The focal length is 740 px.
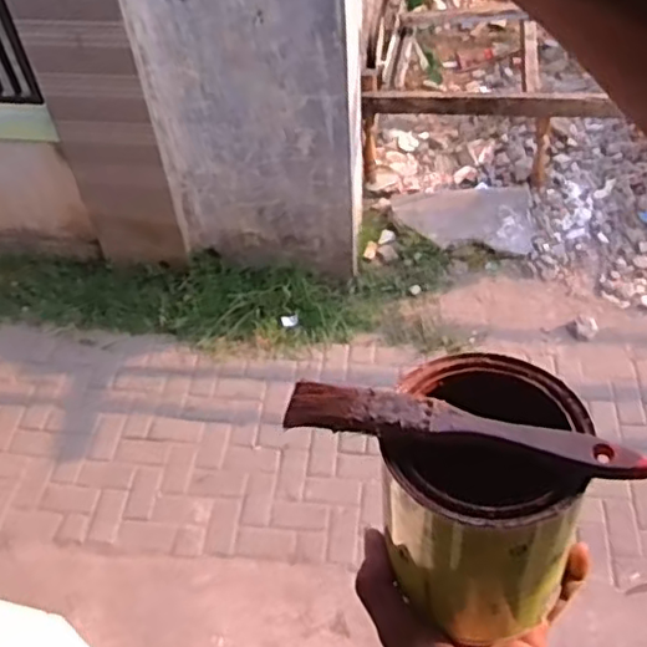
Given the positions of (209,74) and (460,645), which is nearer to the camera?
(460,645)

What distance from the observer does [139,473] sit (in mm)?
2750

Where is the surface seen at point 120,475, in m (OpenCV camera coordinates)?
(-0.751, 0.562, 2.752)

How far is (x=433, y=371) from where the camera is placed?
0.397m

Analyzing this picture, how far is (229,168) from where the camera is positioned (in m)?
2.841

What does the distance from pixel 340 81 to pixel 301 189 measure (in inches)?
17.04

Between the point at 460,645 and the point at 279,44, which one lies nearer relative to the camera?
the point at 460,645

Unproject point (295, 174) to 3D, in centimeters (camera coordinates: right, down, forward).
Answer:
(-10.4, -55.4, 273.1)

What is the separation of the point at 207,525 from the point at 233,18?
1.741 m

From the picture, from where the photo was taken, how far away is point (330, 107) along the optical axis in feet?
8.548

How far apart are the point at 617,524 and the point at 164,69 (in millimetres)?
2240

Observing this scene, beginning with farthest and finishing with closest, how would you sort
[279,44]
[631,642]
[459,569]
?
1. [279,44]
2. [631,642]
3. [459,569]

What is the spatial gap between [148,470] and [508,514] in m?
2.526

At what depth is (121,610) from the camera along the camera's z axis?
2418 mm

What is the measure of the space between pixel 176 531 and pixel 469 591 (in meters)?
2.346

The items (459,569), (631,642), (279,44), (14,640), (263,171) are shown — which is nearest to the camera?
(459,569)

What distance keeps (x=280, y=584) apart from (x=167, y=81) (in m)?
1.783

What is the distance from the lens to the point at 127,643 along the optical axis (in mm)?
2346

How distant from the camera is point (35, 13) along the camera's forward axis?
2.502 m

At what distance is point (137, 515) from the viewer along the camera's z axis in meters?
2.633

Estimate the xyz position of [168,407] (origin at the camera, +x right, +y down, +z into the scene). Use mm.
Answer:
(-605, 327, 2899)

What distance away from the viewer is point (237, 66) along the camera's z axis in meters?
2.583
